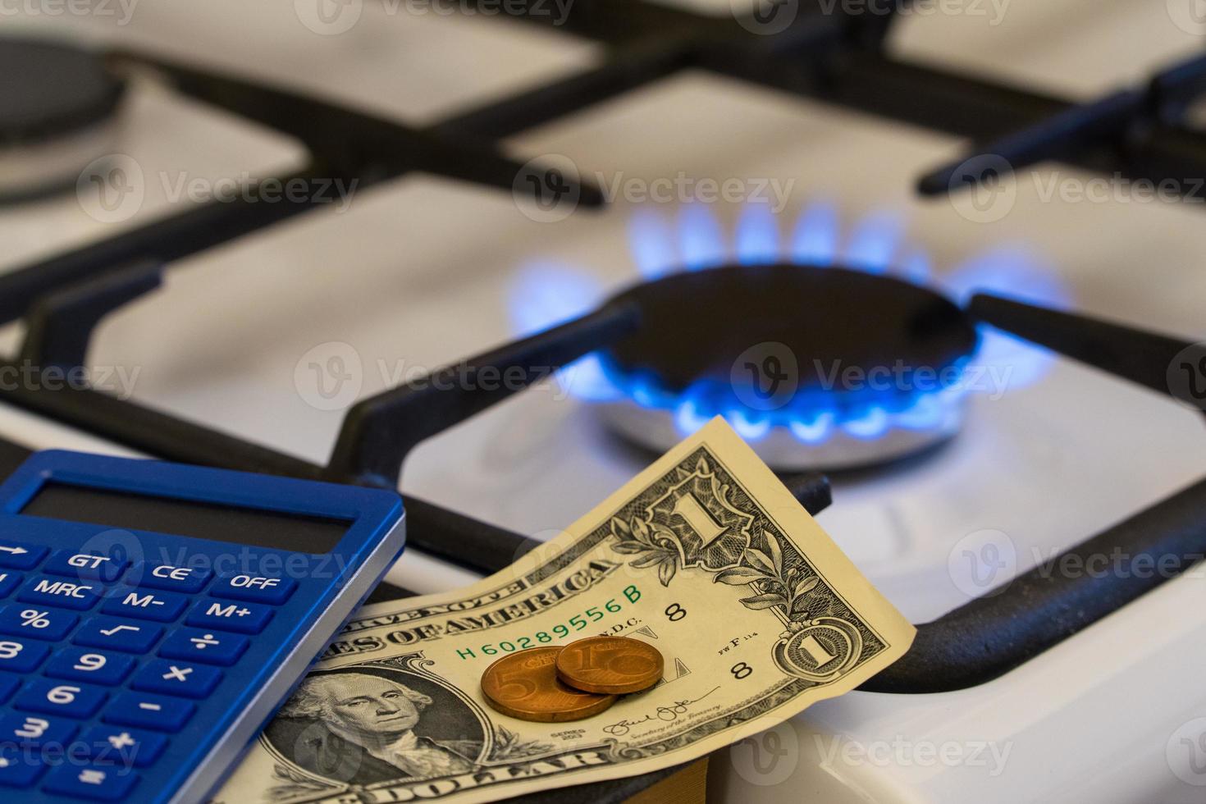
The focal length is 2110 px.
Query: What's the span of the copper coin at x=536, y=688 along its longest direction? (Unit: centimeters) Just the number.
Result: 1.9
Query: Tell which is farther away: the burner cap at x=792, y=362 or the copper coin at x=536, y=688.
Result: burner cap
Query: How long is the burner cap at x=792, y=362 in reality? (Unit: centimeters) Just the number.
Result: 7.0
Query: Work out how far the calculator display screen is from the camera's viewpoint. (Unit: centimeters) Just the number.
Result: 35.2
